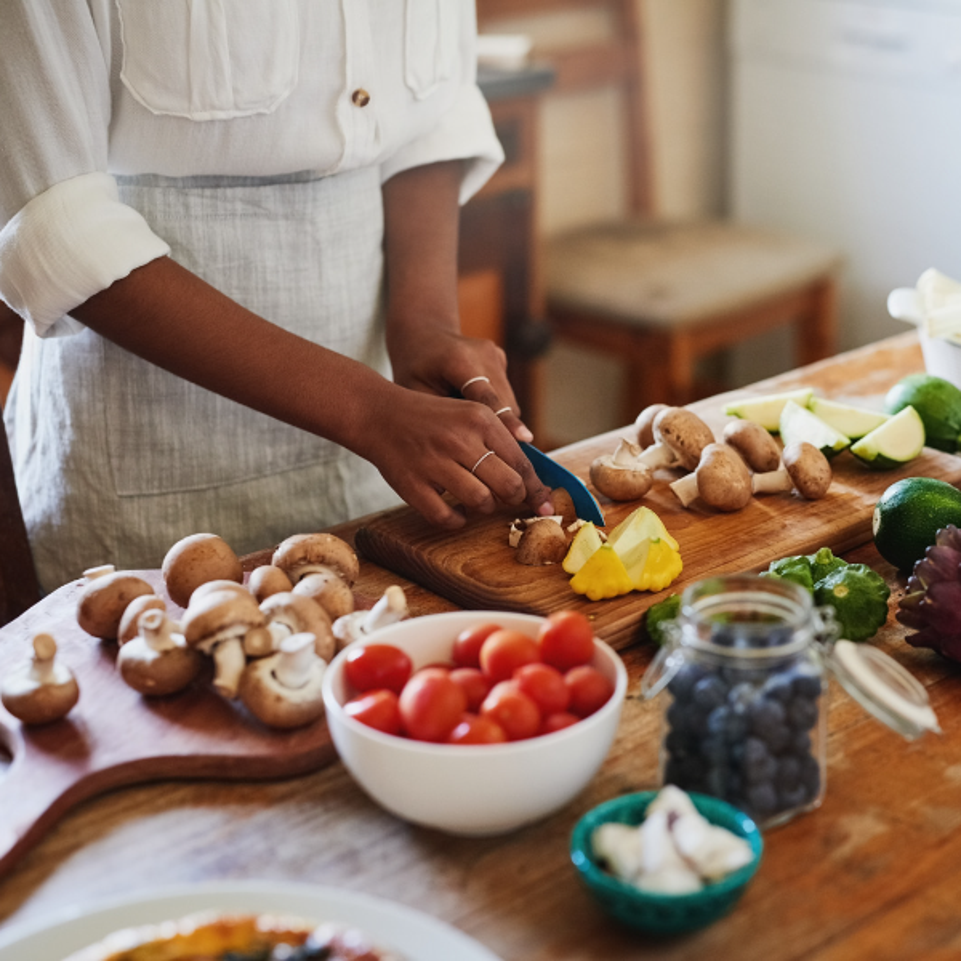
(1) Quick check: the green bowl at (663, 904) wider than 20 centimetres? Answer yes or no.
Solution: no
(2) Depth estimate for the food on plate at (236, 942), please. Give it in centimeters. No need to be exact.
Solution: ~87 centimetres
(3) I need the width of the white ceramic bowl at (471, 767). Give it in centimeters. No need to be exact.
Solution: ~14 centimetres
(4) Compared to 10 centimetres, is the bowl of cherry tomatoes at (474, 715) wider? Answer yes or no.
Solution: yes
